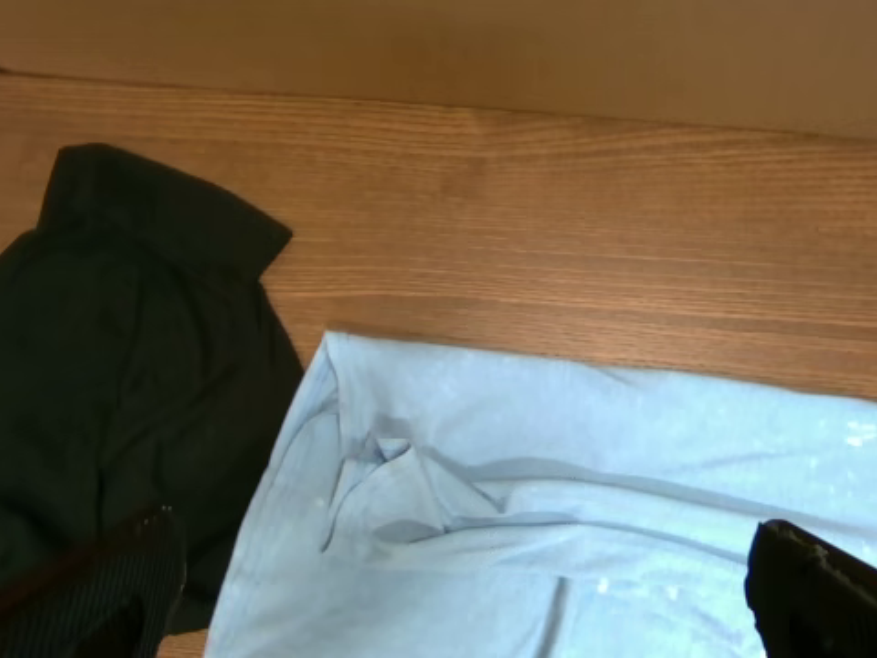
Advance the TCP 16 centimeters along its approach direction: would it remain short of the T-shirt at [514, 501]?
yes
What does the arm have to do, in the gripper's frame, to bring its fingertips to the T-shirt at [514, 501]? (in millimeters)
right by 32 millimeters, down by 226 millimeters, forward by 259 millimeters
